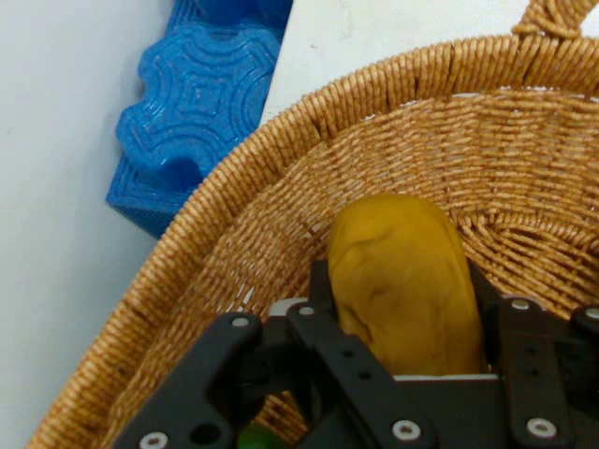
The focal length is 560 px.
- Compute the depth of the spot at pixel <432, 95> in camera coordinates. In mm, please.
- 218 millimetres
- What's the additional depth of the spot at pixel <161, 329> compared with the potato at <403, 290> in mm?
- 55 millimetres
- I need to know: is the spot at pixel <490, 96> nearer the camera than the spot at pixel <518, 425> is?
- nope
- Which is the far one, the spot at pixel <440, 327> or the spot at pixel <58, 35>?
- the spot at pixel <58, 35>
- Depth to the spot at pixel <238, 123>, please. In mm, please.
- 377 millimetres
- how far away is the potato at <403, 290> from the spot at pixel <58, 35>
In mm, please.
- 332 millimetres
